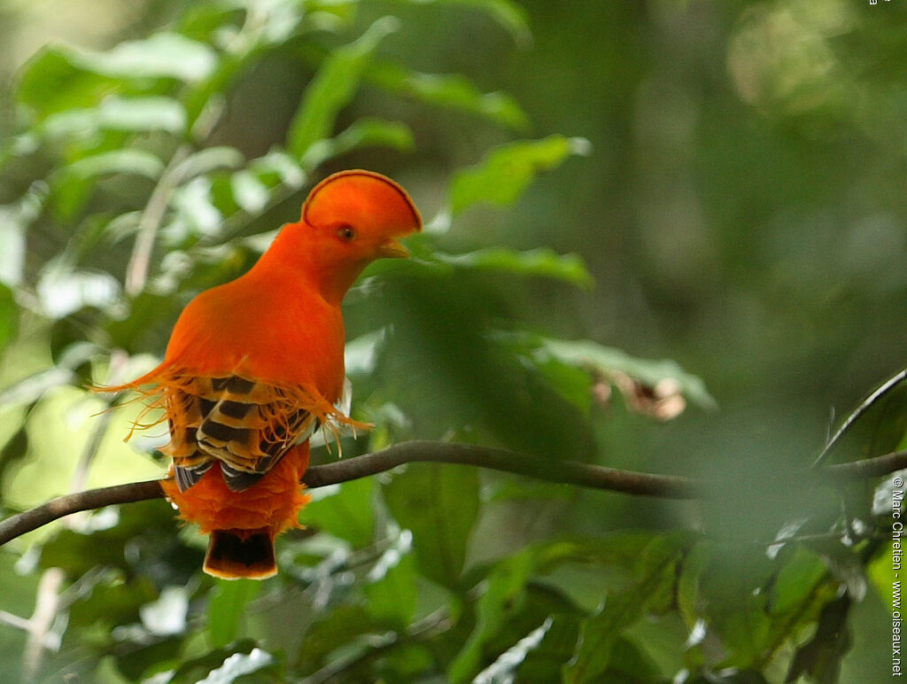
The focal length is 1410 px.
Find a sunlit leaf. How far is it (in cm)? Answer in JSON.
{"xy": [610, 362], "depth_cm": 101.6}
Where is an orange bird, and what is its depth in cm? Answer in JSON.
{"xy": [267, 370], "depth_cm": 78.5}
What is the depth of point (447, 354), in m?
0.52
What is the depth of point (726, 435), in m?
0.57
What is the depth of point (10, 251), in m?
1.11
